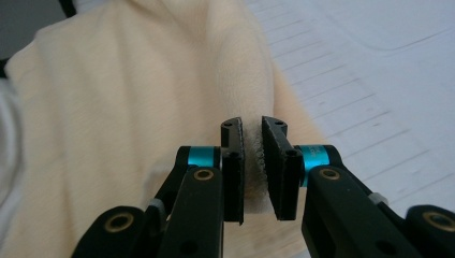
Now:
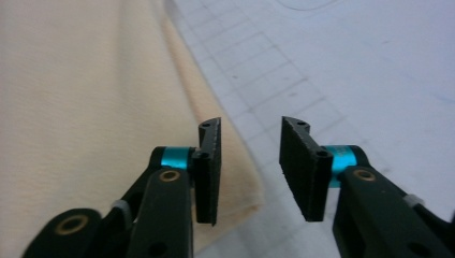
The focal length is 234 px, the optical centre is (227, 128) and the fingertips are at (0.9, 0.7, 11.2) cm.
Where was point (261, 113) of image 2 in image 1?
[348, 138]
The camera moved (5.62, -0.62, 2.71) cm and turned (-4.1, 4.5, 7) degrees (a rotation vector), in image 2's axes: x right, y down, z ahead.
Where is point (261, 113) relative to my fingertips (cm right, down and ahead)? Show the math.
Same point in image 1: (348, 138)
Lens distortion: small
With the camera's turn undone = (348, 138) rotated by (4.1, -4.5, -7) degrees = (325, 108)
Shift in x = 325 − 261 = 64 px
Pixels from centre = 325 − 227 = 98 px
Depth = (focal length × move right − pixels from centre × move ahead) / shift = (234 × 5.62 − 98 × 2.71) / 64 = (1315.08 − 265.58) / 64 = 1049.5 / 64 = 16.4 cm
Right of the camera = (x − centre x) × depth / focal length = (261 − 227) × 16.4 / 234 = 2.4 cm
Down from the camera = (y − centre y) × depth / focal length = (113 − 128) × 16.4 / 234 = -1.1 cm
Offset = (right, down, depth) − fingertips = (2.4, -1.1, 16.4) − (0.9, 0.7, 11.2) = (1.5, -1.8, 5.2) cm
Is that point where the fingertips would close? no
